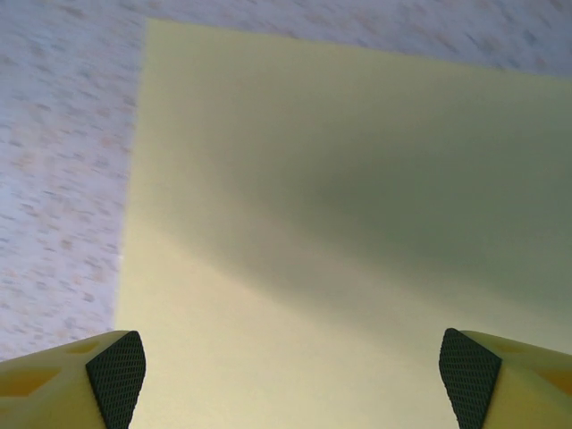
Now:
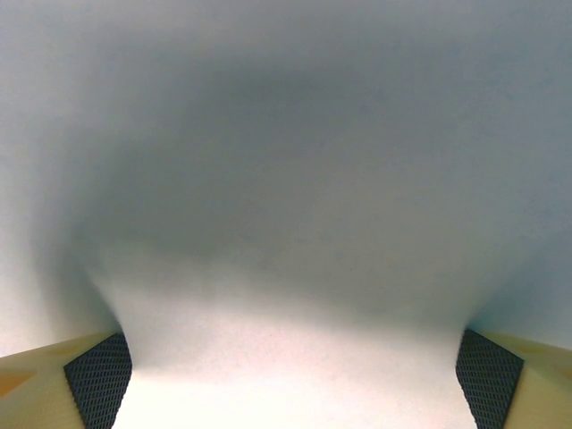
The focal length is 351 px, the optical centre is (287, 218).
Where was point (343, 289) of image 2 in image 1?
[334, 332]
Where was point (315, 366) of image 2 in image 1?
[306, 385]
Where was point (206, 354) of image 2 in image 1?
[238, 355]
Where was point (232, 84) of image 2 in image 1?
[296, 201]
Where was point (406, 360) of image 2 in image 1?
[367, 397]
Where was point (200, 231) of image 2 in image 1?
[258, 274]
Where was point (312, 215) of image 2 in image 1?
[323, 281]
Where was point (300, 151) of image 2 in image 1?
[324, 243]
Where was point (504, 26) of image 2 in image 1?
[443, 203]
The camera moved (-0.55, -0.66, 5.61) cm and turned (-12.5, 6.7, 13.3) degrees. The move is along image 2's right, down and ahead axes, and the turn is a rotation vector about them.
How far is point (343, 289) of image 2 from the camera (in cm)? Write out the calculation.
Same point in image 1: (334, 332)
Lens distortion: small
Without the rotation = (334, 332) rotated by (12.5, -6.7, -13.3) degrees = (307, 243)
Disparity in y = 243 - 289 = -46 px
Pixels from centre = 243 - 218 = 25 px
Depth = (focal length * move down - pixels from centre * move ahead) / disparity = (351 * (-0.66) - 25 * 5.61) / (-46) = (-231.66 - 140.25) / (-46) = -371.91 / (-46) = 8.1 cm
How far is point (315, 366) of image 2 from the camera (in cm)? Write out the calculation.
Same point in image 1: (306, 385)
Lens distortion: small
Without the rotation = (306, 385) rotated by (12.5, -6.7, -13.3) degrees = (292, 295)
Disparity in y = 295 - 366 = -71 px
Pixels from centre = 295 - 218 = 77 px
Depth = (focal length * move down - pixels from centre * move ahead) / disparity = (351 * (-0.66) - 77 * 5.61) / (-71) = (-231.66 - 431.97) / (-71) = -663.63 / (-71) = 9.3 cm
